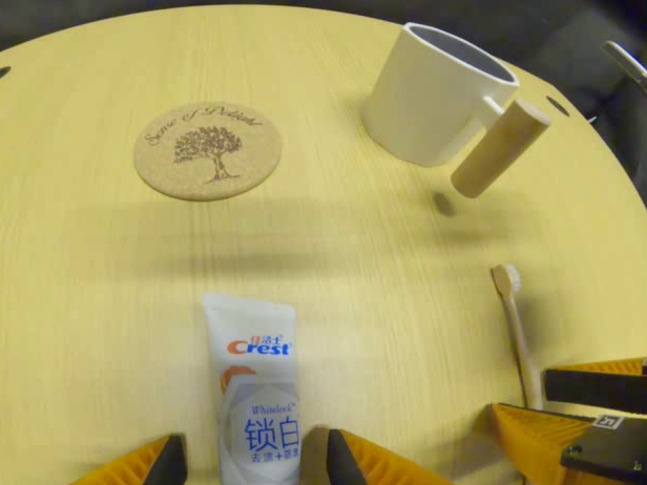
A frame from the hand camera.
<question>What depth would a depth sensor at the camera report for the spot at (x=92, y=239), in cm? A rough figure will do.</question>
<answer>16 centimetres.</answer>
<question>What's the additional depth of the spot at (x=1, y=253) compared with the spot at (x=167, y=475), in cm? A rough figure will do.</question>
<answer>5 centimetres.</answer>
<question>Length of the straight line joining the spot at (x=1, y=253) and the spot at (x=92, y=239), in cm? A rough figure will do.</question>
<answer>7 centimetres.</answer>
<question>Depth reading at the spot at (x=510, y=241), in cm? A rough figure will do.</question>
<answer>24 centimetres.</answer>
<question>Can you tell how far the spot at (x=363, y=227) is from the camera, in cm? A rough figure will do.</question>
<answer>20 centimetres.</answer>
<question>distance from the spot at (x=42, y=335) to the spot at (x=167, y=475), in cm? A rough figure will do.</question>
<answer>11 centimetres.</answer>
